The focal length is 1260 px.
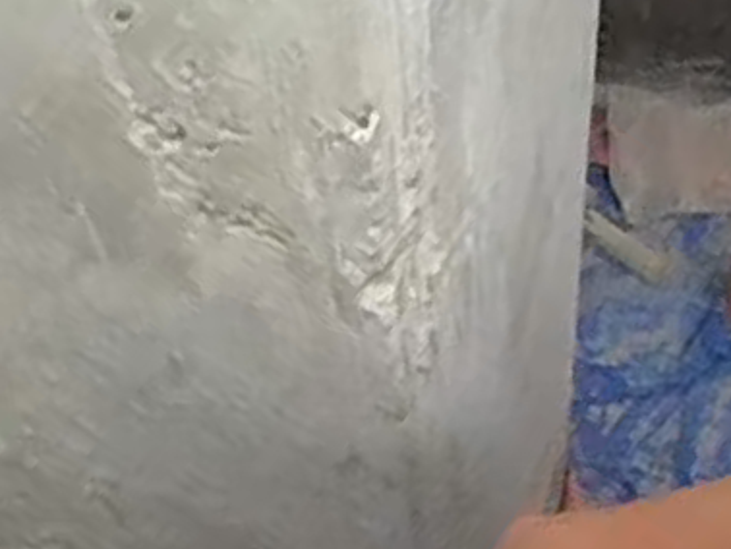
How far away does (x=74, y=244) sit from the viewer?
0.50 metres

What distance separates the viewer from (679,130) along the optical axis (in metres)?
2.03

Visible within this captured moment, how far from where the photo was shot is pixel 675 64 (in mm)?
1984

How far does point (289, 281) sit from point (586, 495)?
1.24 m

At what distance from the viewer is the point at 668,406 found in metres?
1.70

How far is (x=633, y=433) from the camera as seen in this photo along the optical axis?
1.69 metres

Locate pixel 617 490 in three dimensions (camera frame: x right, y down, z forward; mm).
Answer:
(337, 288, 1649)

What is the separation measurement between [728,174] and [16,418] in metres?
1.64

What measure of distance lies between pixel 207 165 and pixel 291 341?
96 mm

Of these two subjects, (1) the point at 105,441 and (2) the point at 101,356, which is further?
(1) the point at 105,441

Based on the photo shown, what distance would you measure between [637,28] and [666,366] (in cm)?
56.3

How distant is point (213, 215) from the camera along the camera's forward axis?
452 millimetres

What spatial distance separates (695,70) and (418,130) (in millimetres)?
1627

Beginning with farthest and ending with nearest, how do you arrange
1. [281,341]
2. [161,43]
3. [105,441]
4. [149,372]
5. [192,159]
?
[105,441], [149,372], [281,341], [192,159], [161,43]

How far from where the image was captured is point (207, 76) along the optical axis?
397mm

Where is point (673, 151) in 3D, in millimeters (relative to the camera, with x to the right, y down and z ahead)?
(509, -203, 2060)

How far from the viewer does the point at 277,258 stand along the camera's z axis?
46.0 centimetres

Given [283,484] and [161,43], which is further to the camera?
[283,484]

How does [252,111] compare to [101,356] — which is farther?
[101,356]

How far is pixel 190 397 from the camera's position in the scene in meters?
0.56

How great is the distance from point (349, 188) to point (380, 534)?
25.3cm

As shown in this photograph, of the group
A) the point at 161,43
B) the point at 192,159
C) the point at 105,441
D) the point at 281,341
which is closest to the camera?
the point at 161,43

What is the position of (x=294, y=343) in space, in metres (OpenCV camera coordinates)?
(-0.028, 0.027, 0.501)
